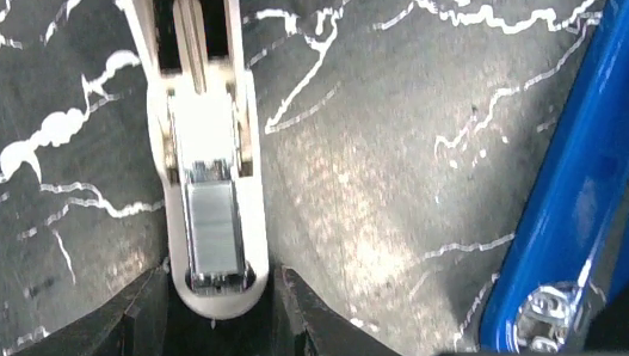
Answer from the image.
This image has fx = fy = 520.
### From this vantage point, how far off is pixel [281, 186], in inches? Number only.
6.0

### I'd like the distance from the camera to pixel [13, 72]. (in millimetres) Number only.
144

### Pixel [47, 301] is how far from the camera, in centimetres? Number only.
14.2

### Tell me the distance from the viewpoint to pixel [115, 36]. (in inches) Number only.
5.8

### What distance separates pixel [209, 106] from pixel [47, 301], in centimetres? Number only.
7.6

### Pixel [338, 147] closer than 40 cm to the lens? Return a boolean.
true

